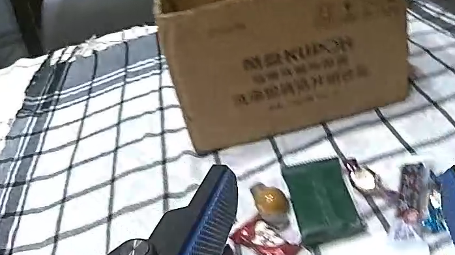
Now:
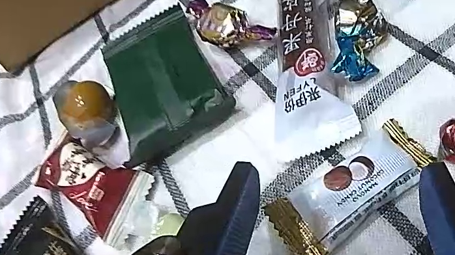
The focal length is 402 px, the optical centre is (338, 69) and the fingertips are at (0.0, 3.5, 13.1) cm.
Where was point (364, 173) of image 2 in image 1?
out of view
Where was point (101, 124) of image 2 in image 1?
[280, 215]
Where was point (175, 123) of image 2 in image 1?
[332, 230]
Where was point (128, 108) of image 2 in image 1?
[302, 213]
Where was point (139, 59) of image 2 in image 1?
[310, 186]
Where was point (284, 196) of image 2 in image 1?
out of view
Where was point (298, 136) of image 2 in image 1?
[397, 253]
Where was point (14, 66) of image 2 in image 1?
[202, 151]
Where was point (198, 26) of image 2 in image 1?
[351, 178]
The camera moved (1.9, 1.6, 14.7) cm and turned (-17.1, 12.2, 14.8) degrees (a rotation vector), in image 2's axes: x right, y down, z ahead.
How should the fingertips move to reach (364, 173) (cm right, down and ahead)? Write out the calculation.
In image 1: out of view, so can't triangulate
Depth ~ 12.8 cm
Right of the camera = (x - centre x) * depth / focal length = (364 - 338) * 12.8 / 402 = 0.8 cm
Down from the camera = (y - centre y) * depth / focal length = (173 - 69) * 12.8 / 402 = 3.3 cm
From the fingertips = (right, down, depth) - fingertips = (0.8, 3.3, 12.8) - (0.0, 3.5, 13.1) = (0.8, -0.2, -0.3) cm
Would closing now pinch that exact spot? yes
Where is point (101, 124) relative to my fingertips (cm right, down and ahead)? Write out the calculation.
In image 1: (280, 215)
Lens distortion: too large to triangulate
Depth ~ 16.1 cm
Right of the camera ~ -11.0 cm
Down from the camera ~ 2.5 cm
From the fingertips = (right, down, depth) - fingertips = (-11.0, 2.5, 16.1) - (0.0, 3.5, 13.1) = (-11.0, -1.0, 3.0) cm
Would closing now pinch that exact spot? no
